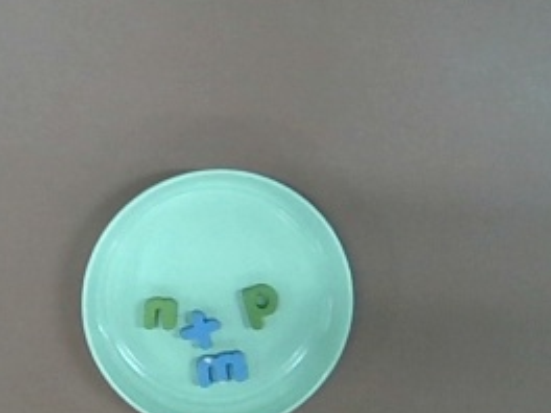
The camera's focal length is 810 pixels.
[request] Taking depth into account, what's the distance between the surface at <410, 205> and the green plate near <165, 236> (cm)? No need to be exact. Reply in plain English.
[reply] The real-world distance between the surface at <410, 205> and the green plate near <165, 236> is approximately 19 cm.
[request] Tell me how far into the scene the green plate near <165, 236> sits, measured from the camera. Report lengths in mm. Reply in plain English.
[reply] The depth of the green plate near <165, 236> is 606 mm.
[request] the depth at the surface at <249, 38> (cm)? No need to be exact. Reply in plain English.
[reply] In camera coordinates, the surface at <249, 38> has a depth of 60 cm.
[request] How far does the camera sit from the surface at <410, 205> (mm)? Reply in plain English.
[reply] The surface at <410, 205> is at a depth of 644 mm.
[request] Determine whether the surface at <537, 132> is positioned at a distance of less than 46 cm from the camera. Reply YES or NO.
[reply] NO.
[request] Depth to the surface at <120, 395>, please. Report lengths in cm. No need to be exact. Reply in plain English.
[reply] The camera sees the surface at <120, 395> at a depth of 59 cm.
